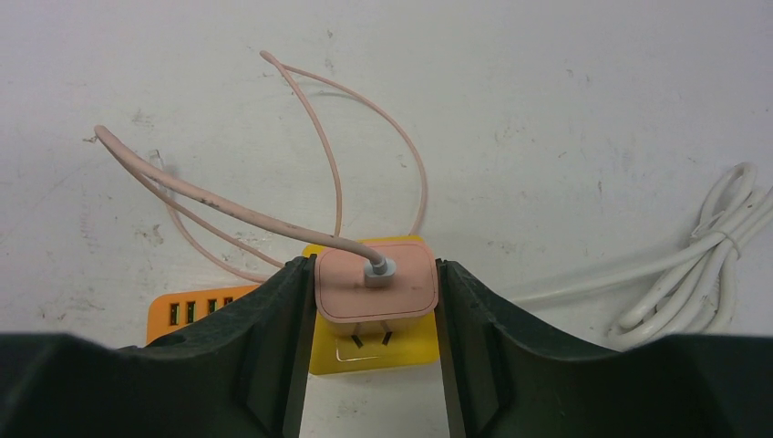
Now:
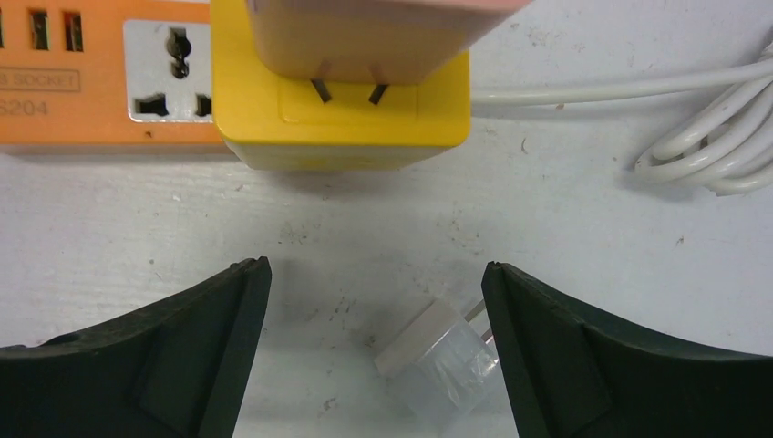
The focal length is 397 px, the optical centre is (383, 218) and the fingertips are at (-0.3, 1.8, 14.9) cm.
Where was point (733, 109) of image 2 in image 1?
[668, 286]
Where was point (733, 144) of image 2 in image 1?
[672, 314]
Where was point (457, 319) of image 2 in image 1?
out of view
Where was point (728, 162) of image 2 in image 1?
[671, 328]
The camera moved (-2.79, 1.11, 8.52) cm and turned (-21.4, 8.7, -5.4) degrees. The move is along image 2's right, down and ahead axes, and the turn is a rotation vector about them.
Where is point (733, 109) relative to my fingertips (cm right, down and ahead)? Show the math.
In image 1: (668, 286)
Lens distortion: small
Corrected for the turn = (668, 286) rotated by (21.4, -8.7, 5.4) degrees = (584, 158)
Disparity in x = 584 − 733 = -149 px
Pixels from centre = 584 − 383 = 201 px
Depth = (focal length × move right − pixels from centre × move ahead) / disparity = (397 × (-2.79) − 201 × 8.52) / (-149) = (-1107.63 − 1712.52) / (-149) = -2820.15 / (-149) = 18.9 cm
Right of the camera ≈ 16.9 cm
Down from the camera ≈ -5.2 cm
Offset = (right, down, depth) − fingertips = (16.9, -5.2, 18.9) − (-0.3, 1.8, 14.9) = (17.2, -7.0, 4.0) cm
Between the fingers? no
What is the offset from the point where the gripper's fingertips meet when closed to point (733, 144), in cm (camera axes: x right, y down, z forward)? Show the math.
In image 1: (672, 314)
Lens distortion: small
Corrected for the turn = (672, 314) rotated by (21.4, -8.7, 5.4) degrees = (580, 183)
Disparity in x = 580 − 733 = -153 px
Pixels from centre = 580 − 383 = 197 px
Depth = (focal length × move right − pixels from centre × move ahead) / disparity = (397 × (-2.79) − 197 × 8.52) / (-153) = (-1107.63 − 1678.44) / (-153) = -2786.07 / (-153) = 18.2 cm
Right of the camera ≈ 16.3 cm
Down from the camera ≈ -3.4 cm
Offset = (right, down, depth) − fingertips = (16.3, -3.4, 18.2) − (-0.3, 1.8, 14.9) = (16.6, -5.2, 3.3) cm
Between the fingers? no
